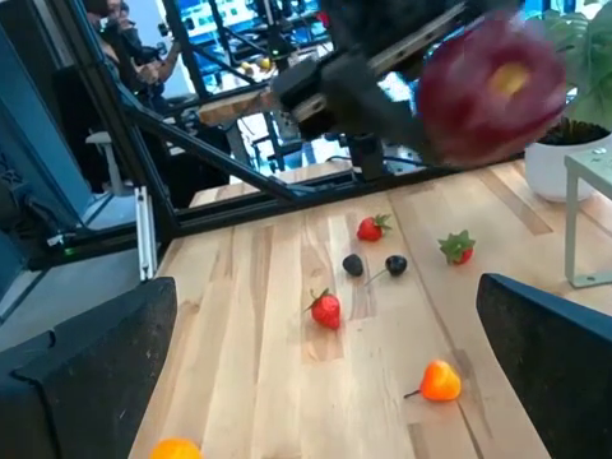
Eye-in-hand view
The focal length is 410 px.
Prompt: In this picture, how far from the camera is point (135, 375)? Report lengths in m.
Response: Close to 0.084 meters.

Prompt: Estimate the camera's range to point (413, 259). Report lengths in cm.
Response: It's roughly 50.9 centimeters from the lens.

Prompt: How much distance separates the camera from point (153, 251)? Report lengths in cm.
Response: 64.5 centimeters from the camera.

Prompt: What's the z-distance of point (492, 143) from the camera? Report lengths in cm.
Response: Around 18.9 centimeters.

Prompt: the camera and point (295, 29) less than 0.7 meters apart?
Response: No

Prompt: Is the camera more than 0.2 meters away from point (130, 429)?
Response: No

